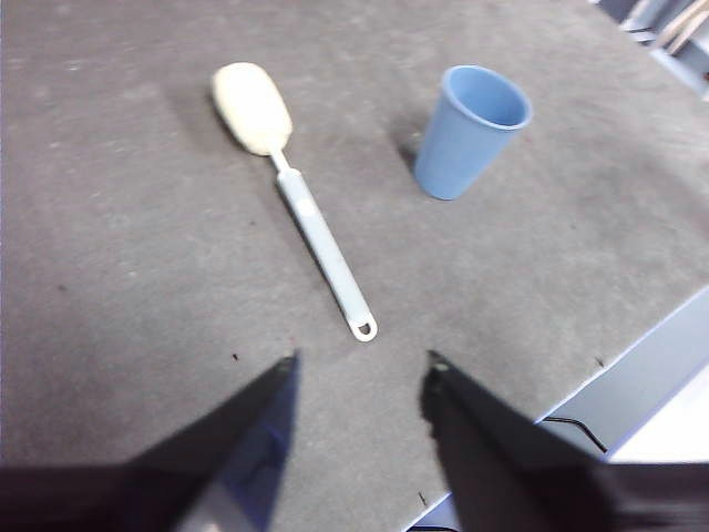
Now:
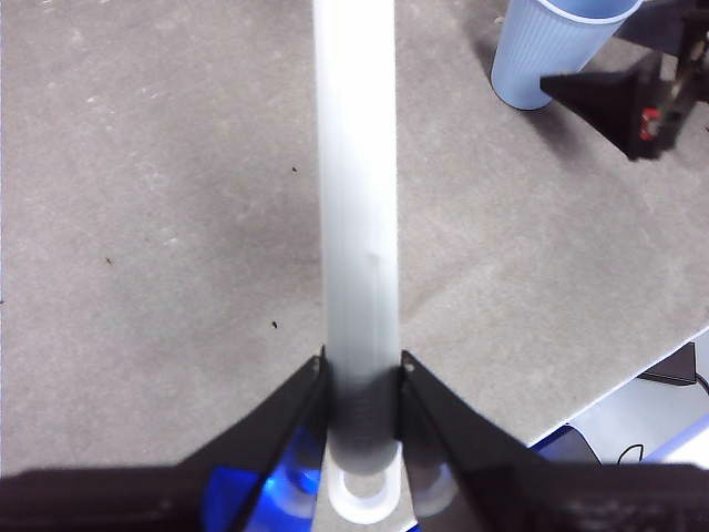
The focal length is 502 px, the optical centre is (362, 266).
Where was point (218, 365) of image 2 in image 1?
[176, 393]
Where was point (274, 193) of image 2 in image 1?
[234, 241]
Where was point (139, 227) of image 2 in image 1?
[96, 260]
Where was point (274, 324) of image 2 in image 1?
[234, 356]
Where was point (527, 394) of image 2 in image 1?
hidden
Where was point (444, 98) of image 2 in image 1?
[379, 183]
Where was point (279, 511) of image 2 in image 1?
on the gripper
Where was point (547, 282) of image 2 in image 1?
[473, 330]
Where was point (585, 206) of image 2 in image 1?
[494, 274]
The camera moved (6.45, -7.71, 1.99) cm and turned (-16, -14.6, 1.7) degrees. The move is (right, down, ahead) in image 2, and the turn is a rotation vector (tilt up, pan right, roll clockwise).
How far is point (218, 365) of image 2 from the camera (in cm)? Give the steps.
Same point in image 1: (176, 393)
Lens distortion: small
Corrected for the turn = (176, 393) rotated by (16, 14.6, -1.7) degrees = (317, 250)
Shift in y = 250 - 365 = -115 px
Pixels from centre = 250 - 266 = -16 px
Depth = (focal length * move down - pixels from centre * move ahead) / shift = (502 * (-7.71) - (-16) * 1.99) / (-115) = (-3870.42 - (-31.84)) / (-115) = -3838.58 / (-115) = 33.4 cm
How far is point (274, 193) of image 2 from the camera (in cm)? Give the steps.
Same point in image 1: (234, 241)
Lens distortion: small
Corrected for the turn = (234, 241) rotated by (16, 14.6, -1.7) degrees = (359, 99)
Shift in y = 99 - 193 = -94 px
Pixels from centre = 99 - 266 = -167 px
Depth = (focal length * move down - pixels from centre * move ahead) / shift = (502 * (-7.71) - (-167) * 1.99) / (-94) = (-3870.42 - (-332.33)) / (-94) = -3538.09 / (-94) = 37.6 cm
